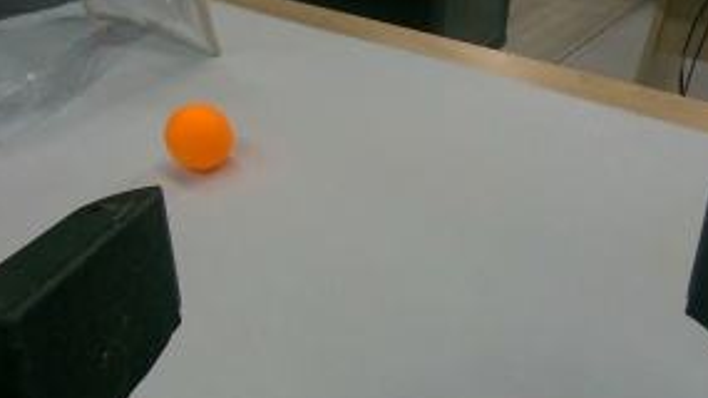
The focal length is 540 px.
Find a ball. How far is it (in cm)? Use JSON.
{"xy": [199, 140], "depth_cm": 32.0}
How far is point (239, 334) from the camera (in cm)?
23.9
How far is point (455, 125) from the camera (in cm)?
38.6
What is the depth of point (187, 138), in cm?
31.9
